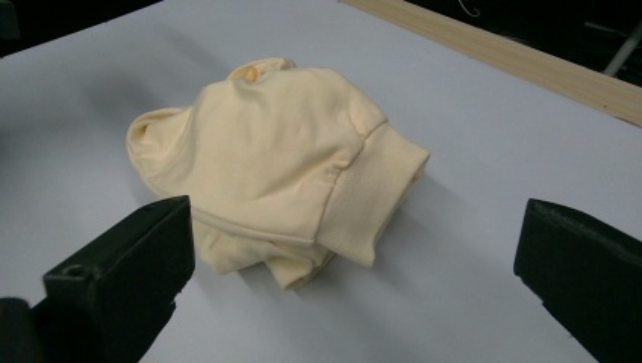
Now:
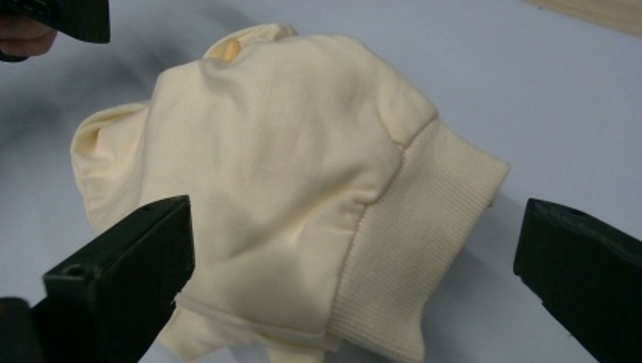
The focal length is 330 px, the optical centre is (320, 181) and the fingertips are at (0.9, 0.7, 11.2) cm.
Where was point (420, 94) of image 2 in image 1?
[376, 107]
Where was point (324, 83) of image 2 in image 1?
[317, 97]
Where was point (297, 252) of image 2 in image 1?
[299, 194]
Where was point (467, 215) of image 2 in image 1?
[402, 180]
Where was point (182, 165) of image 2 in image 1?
[224, 143]
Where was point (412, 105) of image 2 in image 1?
[371, 113]
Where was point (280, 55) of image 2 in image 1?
[290, 78]
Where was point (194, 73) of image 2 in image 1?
[229, 87]
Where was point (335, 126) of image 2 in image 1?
[323, 122]
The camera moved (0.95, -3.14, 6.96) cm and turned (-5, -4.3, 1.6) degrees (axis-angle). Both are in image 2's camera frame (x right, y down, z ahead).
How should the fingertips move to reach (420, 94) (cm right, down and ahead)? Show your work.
In image 1: (376, 107)
Lens distortion: small
Corrected for the turn = (376, 107) rotated by (5, 4.3, -1.6) degrees = (401, 73)
Disparity in y = 73 - 94 = -21 px
Pixels from centre = 73 - 181 = -108 px
Depth = (focal length * move down - pixels from centre * move ahead) / disparity = (330 * (-3.14) - (-108) * 6.96) / (-21) = (-1036.2 - (-751.68)) / (-21) = -284.52 / (-21) = 13.5 cm
Right of the camera = (x - centre x) * depth / focal length = (420 - 320) * 13.5 / 330 = 4.1 cm
Down from the camera = (y - centre y) * depth / focal length = (94 - 181) * 13.5 / 330 = -3.6 cm
From the fingertips = (right, down, depth) - fingertips = (4.1, -3.6, 13.5) - (0.9, 0.7, 11.2) = (3.2, -4.3, 2.3) cm
If I closed now, would that point be between the fingertips? no
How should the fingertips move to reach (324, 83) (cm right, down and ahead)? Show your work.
In image 1: (317, 97)
Lens distortion: small
Corrected for the turn = (317, 97) rotated by (5, 4.3, -1.6) degrees = (339, 65)
Disparity in y = 65 - 83 = -18 px
Pixels from centre = 65 - 181 = -116 px
Depth = (focal length * move down - pixels from centre * move ahead) / disparity = (330 * (-3.14) - (-116) * 6.96) / (-18) = (-1036.2 - (-807.36)) / (-18) = -228.84 / (-18) = 12.7 cm
Right of the camera = (x - centre x) * depth / focal length = (324 - 320) * 12.7 / 330 = 0.2 cm
Down from the camera = (y - centre y) * depth / focal length = (83 - 181) * 12.7 / 330 = -3.8 cm
From the fingertips = (right, down, depth) - fingertips = (0.2, -3.8, 12.7) - (0.9, 0.7, 11.2) = (-0.7, -4.5, 1.5) cm
If I closed now, would that point be between the fingertips? no
